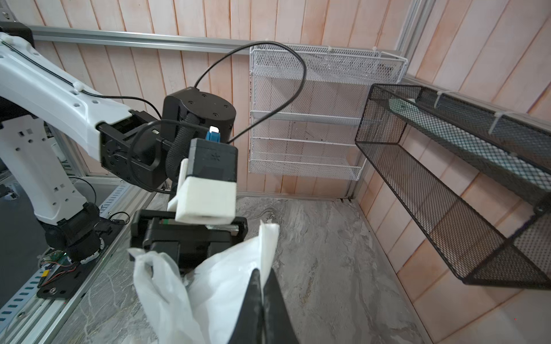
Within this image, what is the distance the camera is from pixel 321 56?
0.439m

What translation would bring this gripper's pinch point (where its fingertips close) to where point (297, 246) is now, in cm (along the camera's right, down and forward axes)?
(9.0, 14.8, 43.6)

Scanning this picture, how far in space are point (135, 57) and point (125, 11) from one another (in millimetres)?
95

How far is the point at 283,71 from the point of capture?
1.487 ft

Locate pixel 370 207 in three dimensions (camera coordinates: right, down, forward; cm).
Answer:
(34.4, 11.4, 62.5)

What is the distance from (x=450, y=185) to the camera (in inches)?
14.93

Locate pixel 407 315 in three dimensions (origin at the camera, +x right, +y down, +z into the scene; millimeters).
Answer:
(304, 290, 408)

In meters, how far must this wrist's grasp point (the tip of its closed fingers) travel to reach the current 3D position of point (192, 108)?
0.157

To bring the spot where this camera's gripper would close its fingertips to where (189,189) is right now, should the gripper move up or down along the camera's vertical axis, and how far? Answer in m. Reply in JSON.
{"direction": "up", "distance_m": 0.037}

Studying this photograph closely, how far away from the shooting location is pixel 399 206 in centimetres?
50.8

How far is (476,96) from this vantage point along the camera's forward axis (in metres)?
0.343

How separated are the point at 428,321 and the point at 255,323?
0.549m

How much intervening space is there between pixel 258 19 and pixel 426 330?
758mm

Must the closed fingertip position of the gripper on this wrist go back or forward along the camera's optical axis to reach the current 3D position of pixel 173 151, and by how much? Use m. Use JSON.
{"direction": "forward", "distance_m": 0.101}

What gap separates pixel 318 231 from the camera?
57.3 cm

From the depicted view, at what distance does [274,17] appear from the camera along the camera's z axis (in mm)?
479

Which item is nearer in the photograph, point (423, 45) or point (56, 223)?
point (56, 223)

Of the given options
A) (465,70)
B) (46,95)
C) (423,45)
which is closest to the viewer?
(46,95)

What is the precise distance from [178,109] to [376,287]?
537 mm

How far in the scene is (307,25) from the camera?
485 millimetres

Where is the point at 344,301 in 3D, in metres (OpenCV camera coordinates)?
(0.177, 0.272, 0.423)

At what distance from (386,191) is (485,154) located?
0.385 metres

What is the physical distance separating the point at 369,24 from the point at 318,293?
0.619 m

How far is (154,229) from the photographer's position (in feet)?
0.490

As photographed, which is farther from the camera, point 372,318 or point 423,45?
point 423,45

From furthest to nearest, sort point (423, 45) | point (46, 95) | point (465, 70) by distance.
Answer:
point (423, 45), point (465, 70), point (46, 95)
